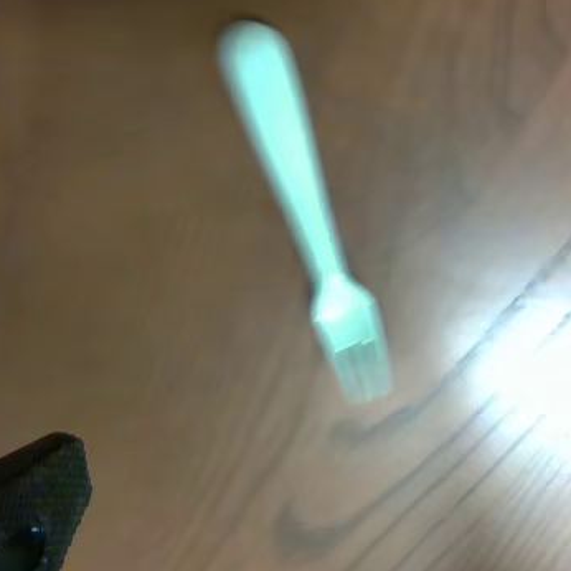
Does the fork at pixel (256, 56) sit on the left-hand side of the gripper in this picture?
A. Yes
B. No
A
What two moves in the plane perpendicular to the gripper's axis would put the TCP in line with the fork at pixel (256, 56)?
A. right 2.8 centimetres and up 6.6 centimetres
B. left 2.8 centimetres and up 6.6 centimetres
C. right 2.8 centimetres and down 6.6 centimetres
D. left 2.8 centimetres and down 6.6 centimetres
B
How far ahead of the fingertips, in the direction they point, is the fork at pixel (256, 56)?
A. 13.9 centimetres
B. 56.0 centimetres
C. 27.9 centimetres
A
